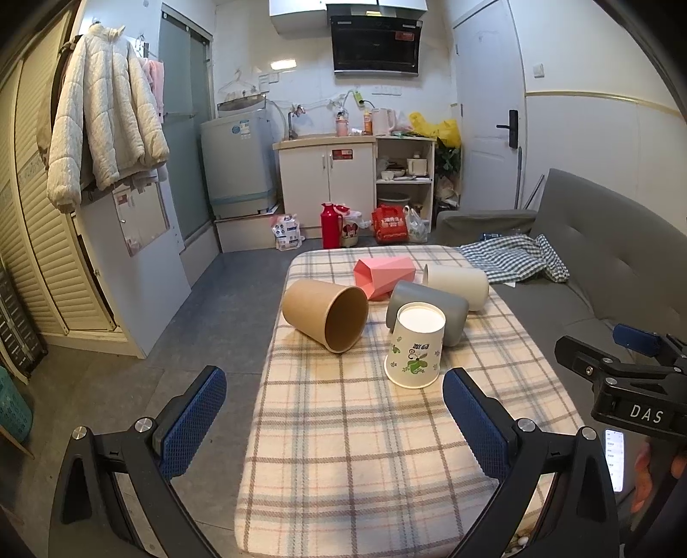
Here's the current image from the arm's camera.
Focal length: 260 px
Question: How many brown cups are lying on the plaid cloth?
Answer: One brown cup

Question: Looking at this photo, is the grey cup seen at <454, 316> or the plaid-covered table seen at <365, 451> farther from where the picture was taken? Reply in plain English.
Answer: The grey cup is the more distant one.

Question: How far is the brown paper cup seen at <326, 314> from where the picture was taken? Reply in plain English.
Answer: I'd estimate 11.9 inches.

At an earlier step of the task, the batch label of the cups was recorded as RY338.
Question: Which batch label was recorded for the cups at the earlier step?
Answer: The recorded batch label was RY338.

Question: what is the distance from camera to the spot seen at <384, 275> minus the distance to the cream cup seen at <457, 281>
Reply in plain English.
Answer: Approximately 2.2 inches.

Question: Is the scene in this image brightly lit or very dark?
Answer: Brightly lit

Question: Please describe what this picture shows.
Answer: The picture shows a small living space in which several cups and a pink object rest on a plaid-covered table, with a grey sofa to the right, a kitchen area behind and black gripper parts in the foreground.

